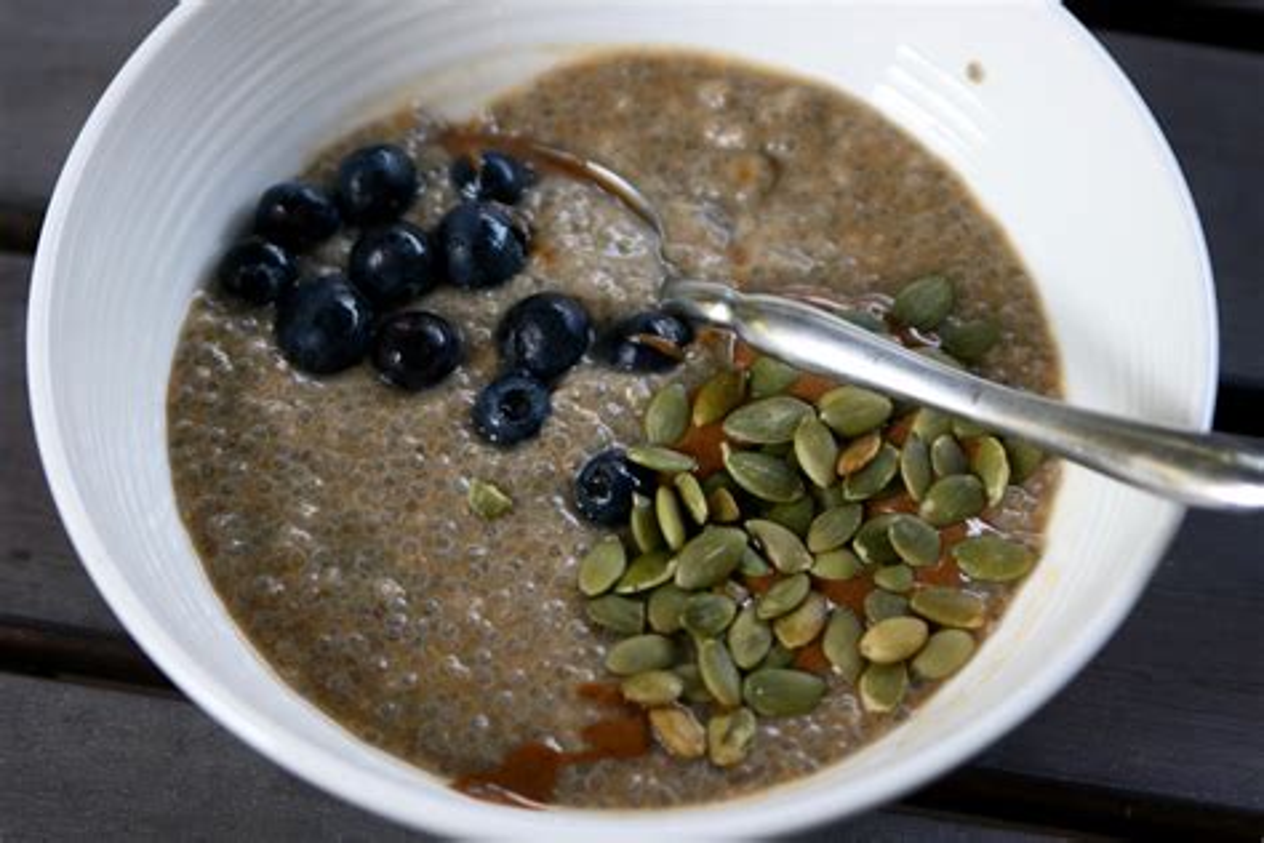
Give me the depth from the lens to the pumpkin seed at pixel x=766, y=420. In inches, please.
16.6 in
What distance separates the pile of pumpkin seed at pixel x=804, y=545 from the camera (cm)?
41.5 cm
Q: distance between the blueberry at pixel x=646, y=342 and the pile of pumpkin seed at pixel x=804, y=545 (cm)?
4.2 cm
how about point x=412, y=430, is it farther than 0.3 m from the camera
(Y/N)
Y
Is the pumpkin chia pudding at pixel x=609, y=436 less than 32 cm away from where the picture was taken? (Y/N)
N
